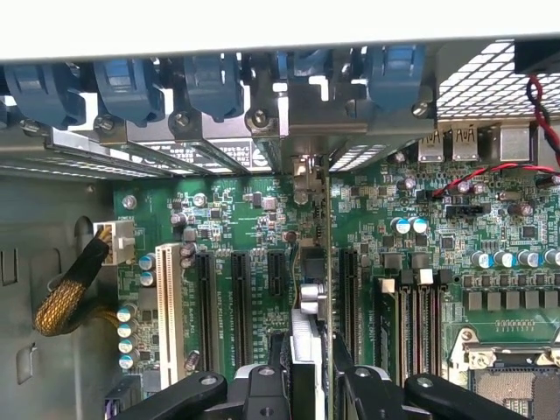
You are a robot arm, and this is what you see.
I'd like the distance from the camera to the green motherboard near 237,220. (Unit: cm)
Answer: ~20 cm.
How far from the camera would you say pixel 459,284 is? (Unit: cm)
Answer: ~20 cm.
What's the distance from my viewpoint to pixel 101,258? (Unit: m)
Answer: ~0.15 m.
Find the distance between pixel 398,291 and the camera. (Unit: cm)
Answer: ~19 cm.
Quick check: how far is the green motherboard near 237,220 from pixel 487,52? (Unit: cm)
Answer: ~14 cm.
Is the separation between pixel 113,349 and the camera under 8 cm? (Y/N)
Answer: N.
